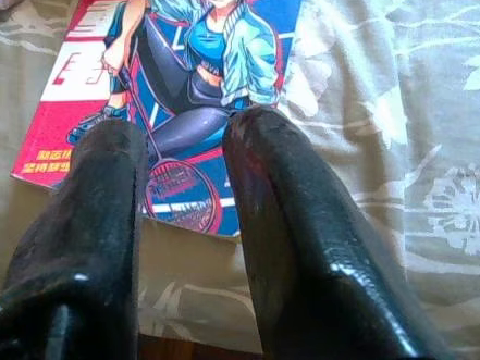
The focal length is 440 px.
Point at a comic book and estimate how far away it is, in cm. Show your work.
Position in the image: (179, 38)
Opposite edges: (65, 37), (277, 99)
Span in pixels = sqrt((277 - 65)^2 + (99 - 37)^2) = 221 px
True span ≈ 14.5 cm
Distance = focal length * true span / span in pixels = 440 * 14.5 / 221 = 28.9 cm
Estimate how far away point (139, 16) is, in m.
0.292
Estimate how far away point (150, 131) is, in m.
0.272
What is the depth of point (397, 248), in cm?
26.7
